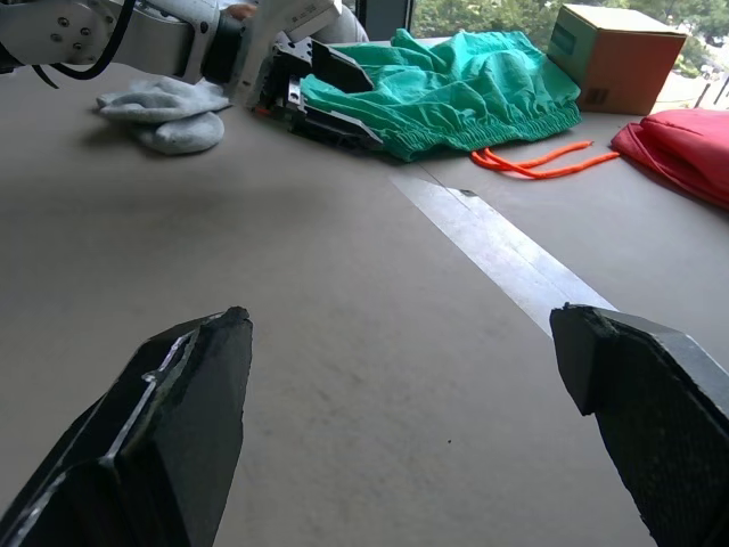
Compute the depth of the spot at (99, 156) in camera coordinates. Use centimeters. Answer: 37.8 cm
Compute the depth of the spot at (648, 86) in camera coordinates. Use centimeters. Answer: 50.9 cm
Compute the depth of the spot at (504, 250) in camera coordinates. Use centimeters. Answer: 29.7 cm
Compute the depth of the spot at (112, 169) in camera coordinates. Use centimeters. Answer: 36.4 cm
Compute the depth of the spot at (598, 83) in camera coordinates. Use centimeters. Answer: 50.3 cm
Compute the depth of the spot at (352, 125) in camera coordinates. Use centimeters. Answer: 39.9 cm
